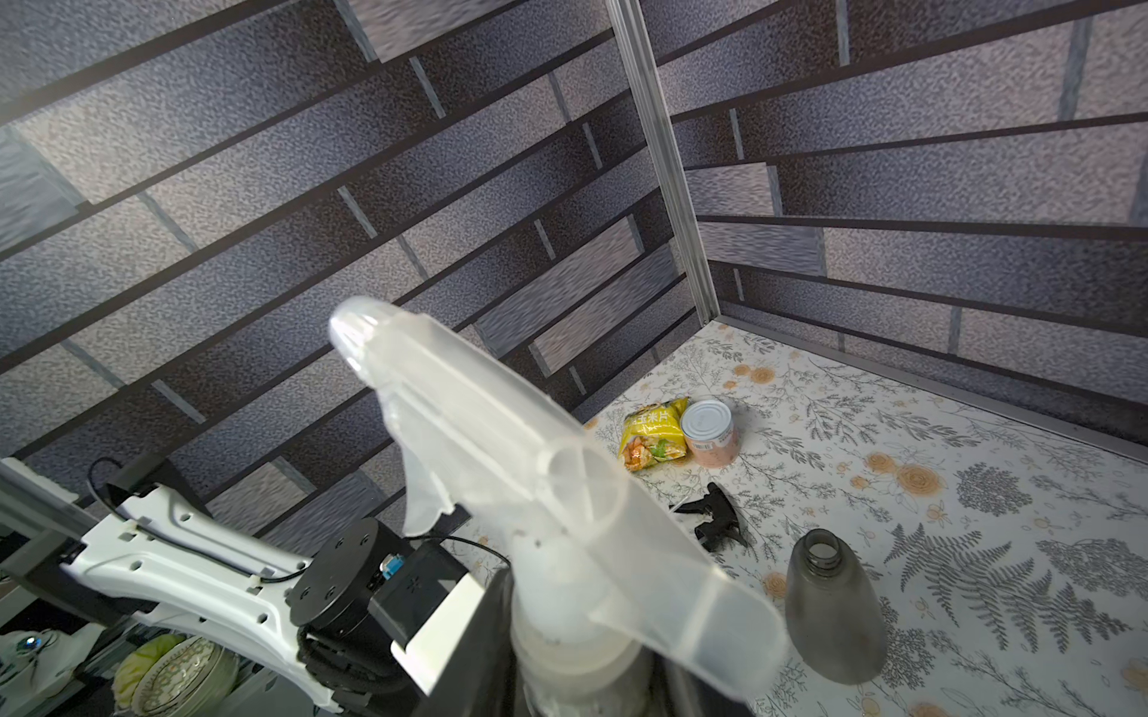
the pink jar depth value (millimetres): 578
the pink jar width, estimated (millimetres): 69
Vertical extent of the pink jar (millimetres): 61
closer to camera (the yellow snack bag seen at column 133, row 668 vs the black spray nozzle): black spray nozzle
